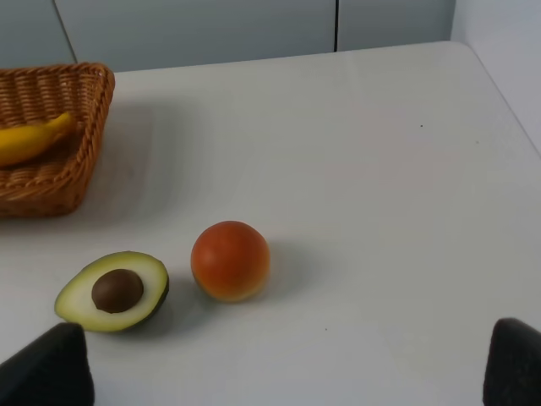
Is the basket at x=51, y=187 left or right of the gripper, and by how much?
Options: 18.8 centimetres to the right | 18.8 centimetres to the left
18.8 centimetres to the left
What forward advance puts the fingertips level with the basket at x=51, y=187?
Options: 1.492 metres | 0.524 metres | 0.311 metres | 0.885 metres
0.311 metres
